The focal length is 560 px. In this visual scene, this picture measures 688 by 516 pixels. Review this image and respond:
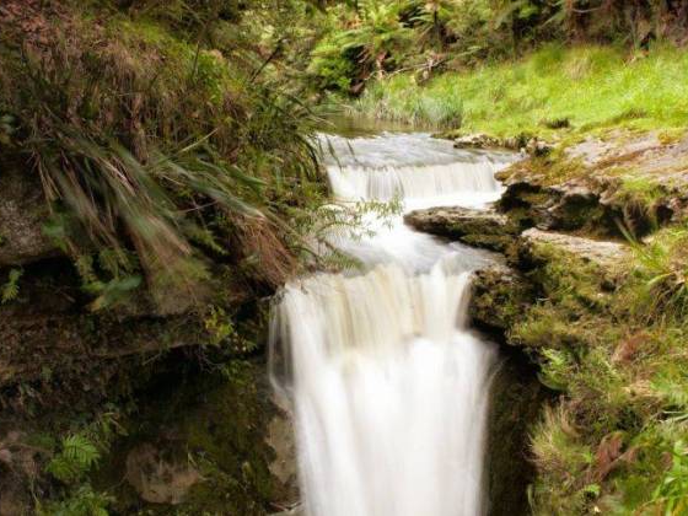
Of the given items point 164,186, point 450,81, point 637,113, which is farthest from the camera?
point 450,81

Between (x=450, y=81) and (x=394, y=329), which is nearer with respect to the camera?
(x=394, y=329)

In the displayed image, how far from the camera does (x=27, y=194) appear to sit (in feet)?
9.39

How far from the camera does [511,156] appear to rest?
8687 mm

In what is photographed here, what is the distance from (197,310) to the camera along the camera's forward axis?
3310mm

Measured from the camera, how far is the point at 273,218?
3.34m

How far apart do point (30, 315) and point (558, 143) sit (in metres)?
5.59

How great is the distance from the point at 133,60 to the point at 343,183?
13.6 ft

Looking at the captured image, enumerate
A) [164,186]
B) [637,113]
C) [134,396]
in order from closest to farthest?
[164,186]
[134,396]
[637,113]

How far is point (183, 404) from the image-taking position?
370 cm

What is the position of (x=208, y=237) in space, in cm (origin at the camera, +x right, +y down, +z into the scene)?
(-70, -10, 289)

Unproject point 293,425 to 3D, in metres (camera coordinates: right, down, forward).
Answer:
(-0.36, 1.18, 3.99)

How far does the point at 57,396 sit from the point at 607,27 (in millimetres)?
11635

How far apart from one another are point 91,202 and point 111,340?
2.93ft

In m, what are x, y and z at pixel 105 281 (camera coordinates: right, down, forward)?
(-1.26, 0.13, 2.99)

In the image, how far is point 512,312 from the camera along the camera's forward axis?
4624 mm

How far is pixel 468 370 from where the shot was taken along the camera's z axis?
4.72 metres

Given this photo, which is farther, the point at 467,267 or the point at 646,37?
the point at 646,37

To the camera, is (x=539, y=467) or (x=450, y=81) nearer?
(x=539, y=467)

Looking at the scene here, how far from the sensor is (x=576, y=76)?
1102 centimetres

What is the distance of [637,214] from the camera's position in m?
4.46

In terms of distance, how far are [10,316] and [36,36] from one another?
1474mm

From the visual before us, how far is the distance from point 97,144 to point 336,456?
270cm
